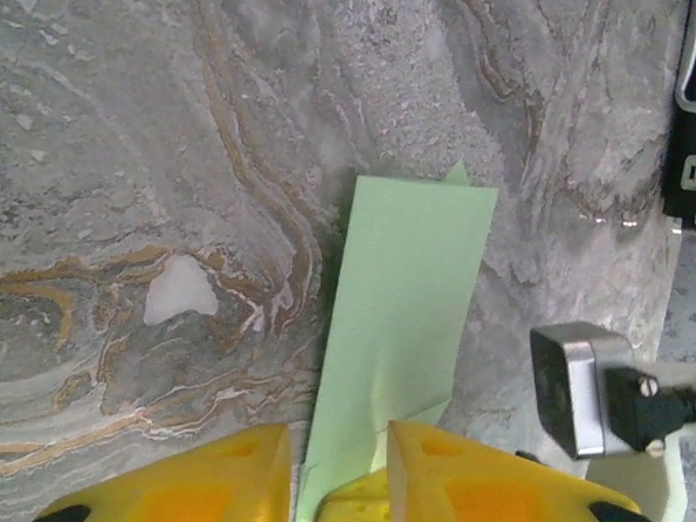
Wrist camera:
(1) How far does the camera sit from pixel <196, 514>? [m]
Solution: 0.072 meters
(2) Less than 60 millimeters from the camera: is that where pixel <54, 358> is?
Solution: no
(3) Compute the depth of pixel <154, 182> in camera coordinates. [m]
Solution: 0.126 meters
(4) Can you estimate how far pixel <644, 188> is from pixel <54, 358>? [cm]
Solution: 44.1 centimeters
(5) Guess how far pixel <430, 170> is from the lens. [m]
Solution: 0.209 meters
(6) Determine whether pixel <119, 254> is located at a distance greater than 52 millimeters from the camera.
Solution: yes
